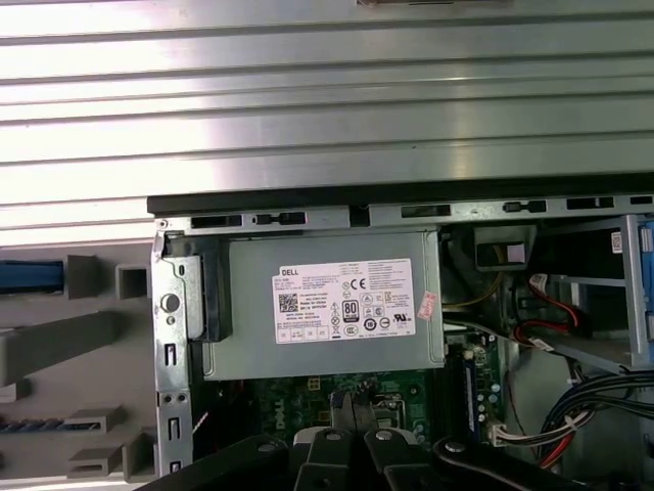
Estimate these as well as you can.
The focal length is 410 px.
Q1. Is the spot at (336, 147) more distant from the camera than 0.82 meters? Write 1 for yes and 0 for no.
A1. 0

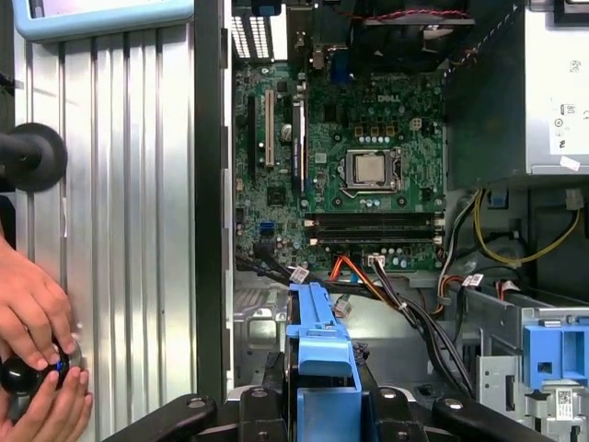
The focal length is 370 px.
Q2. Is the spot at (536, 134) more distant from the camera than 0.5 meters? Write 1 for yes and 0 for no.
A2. 0

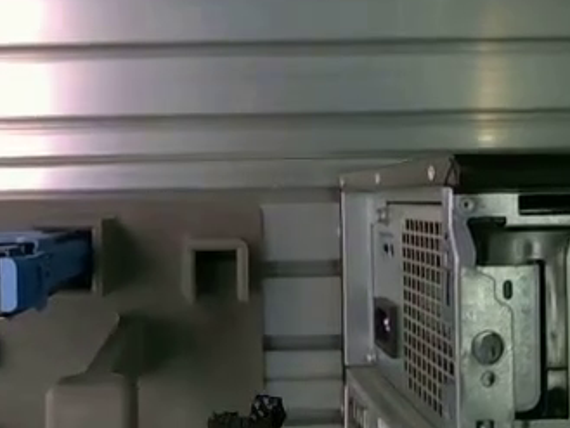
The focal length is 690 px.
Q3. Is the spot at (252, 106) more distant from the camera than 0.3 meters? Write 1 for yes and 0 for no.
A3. 1

